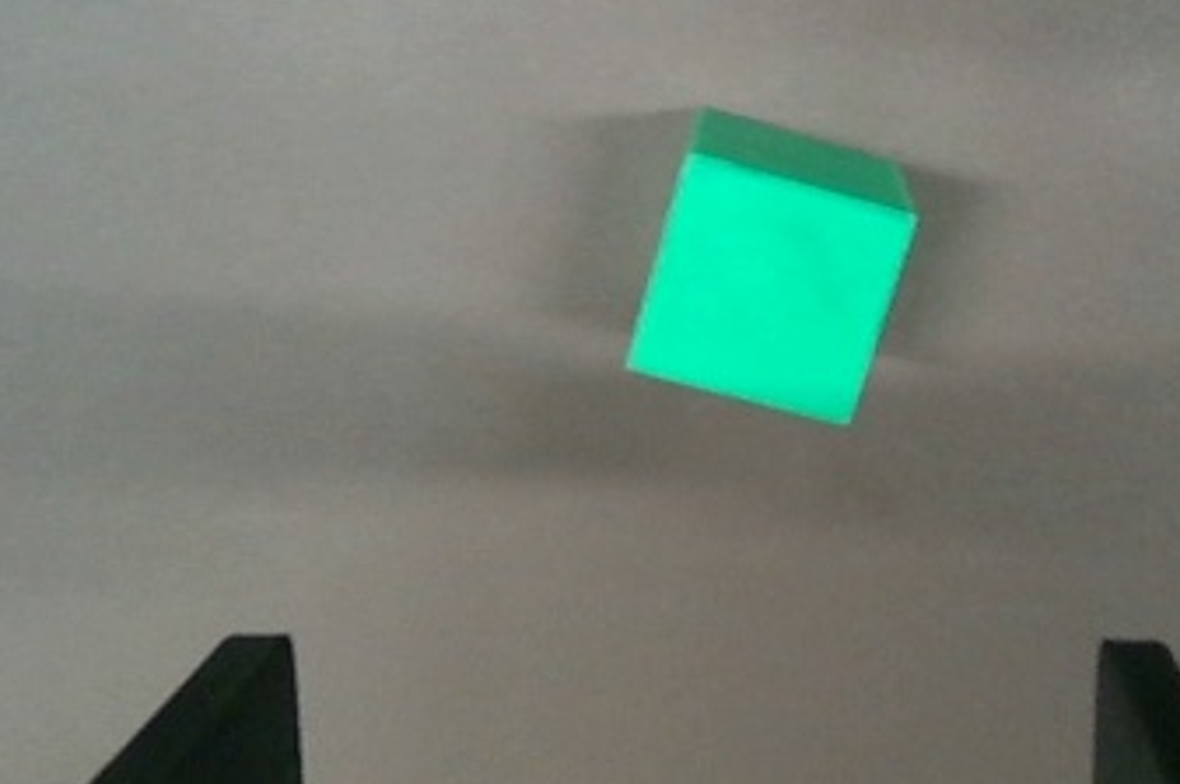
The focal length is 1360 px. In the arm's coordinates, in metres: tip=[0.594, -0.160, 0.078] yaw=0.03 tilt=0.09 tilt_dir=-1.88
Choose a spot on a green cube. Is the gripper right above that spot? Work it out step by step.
Green cube: pixel (768, 295)
Spot straight below the gripper: (742, 465)
Error right in the picture: about 0.006 m
Error up in the picture: about 0.040 m
Picture right, in the arm's axes = (cos(yaw), sin(yaw)) = (cos(0.03), sin(0.03)) = (1.000, 0.030)
Picture up, in the arm's axes = (-sin(yaw), cos(yaw)) = (-0.030, 1.000)
Move = error right * picture right + error up * picture up = 0.006 * (1.000, 0.030) + 0.040 * (-0.030, 1.000) = (0.005, 0.040) m
Goal = tip + move = (0.594, -0.160) + (0.005, 0.040) = (0.599, -0.120) m
Distance to move = sqrt(0.005^2 + 0.040^2) = 0.040 m
Lined up (within 0.02 m)? 0.040 >= 0.02, so no
